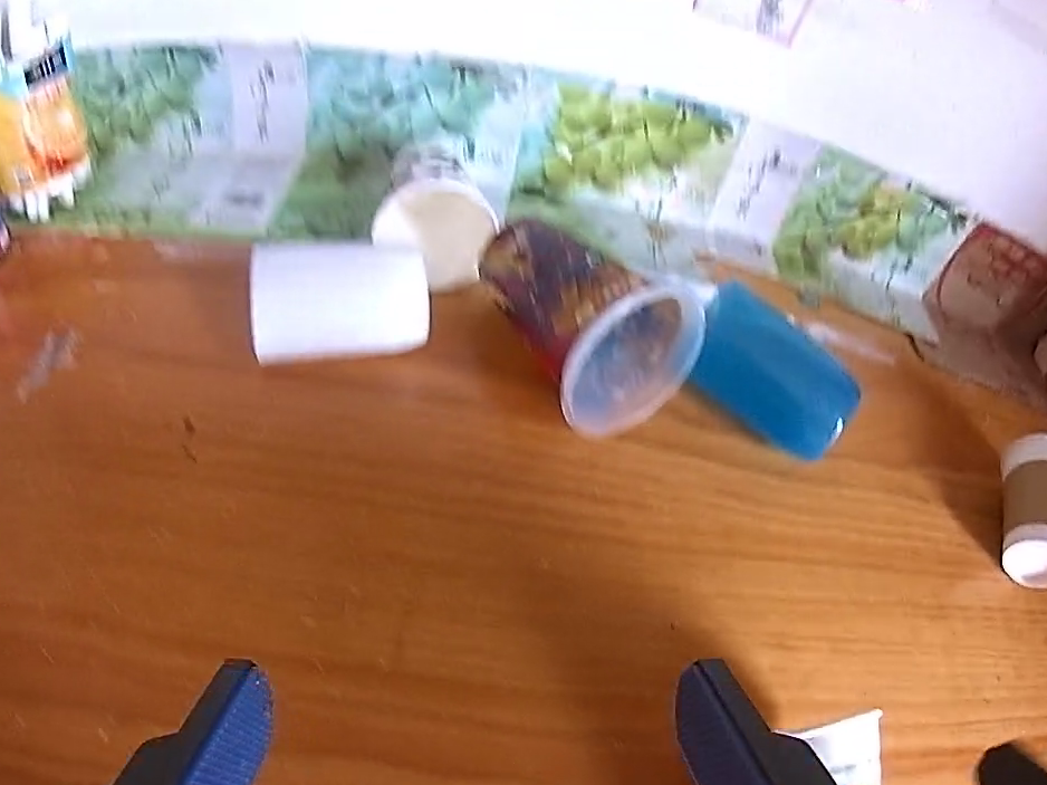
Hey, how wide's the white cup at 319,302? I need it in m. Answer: About 0.060 meters across.
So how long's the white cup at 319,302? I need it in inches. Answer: About 3.6 inches.
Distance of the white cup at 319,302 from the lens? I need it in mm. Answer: I'd estimate 330 millimeters.
